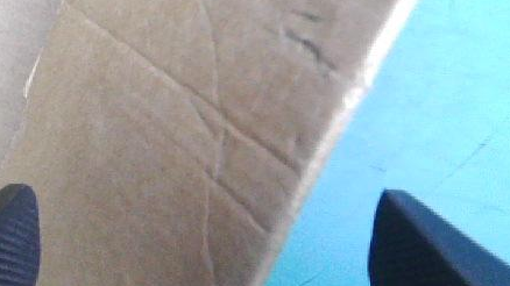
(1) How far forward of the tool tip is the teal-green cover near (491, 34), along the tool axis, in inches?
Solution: The teal-green cover near (491, 34) is 3.8 inches ahead.
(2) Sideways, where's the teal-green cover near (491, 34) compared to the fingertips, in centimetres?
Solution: Maybe 10.3 centimetres to the right.
